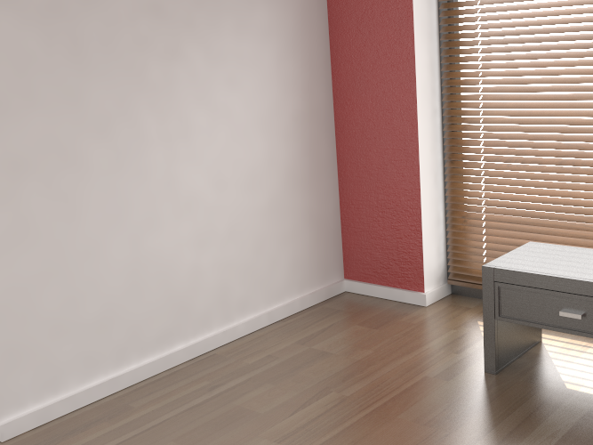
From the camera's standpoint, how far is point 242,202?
139 inches

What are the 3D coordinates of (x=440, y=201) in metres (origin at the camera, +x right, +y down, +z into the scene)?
(0.70, -0.10, 3.81)

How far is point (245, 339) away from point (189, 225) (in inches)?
23.6

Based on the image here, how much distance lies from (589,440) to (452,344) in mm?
904

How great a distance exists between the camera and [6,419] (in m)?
2.79

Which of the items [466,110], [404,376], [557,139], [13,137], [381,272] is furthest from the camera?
[381,272]

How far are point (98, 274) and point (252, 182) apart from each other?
2.83 feet

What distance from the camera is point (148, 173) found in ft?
10.3

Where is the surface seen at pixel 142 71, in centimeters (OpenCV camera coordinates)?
(-59, -58, 307)

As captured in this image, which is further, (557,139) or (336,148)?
(336,148)

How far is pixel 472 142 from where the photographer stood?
3.64 metres

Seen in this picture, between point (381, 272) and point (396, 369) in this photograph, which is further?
point (381, 272)

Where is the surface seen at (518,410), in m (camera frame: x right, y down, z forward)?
(0.76, 0.64, 2.67)

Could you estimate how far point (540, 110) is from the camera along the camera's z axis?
3.39 meters

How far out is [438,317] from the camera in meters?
3.62

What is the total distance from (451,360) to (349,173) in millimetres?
1187

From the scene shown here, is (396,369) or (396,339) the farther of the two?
(396,339)

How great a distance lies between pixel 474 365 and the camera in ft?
10.1

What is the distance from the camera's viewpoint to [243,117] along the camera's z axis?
3.48 metres

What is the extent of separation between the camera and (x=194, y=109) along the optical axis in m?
3.27

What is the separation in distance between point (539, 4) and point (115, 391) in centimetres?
235

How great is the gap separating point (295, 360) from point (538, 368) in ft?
3.18

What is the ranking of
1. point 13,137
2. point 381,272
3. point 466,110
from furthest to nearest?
point 381,272 > point 466,110 > point 13,137
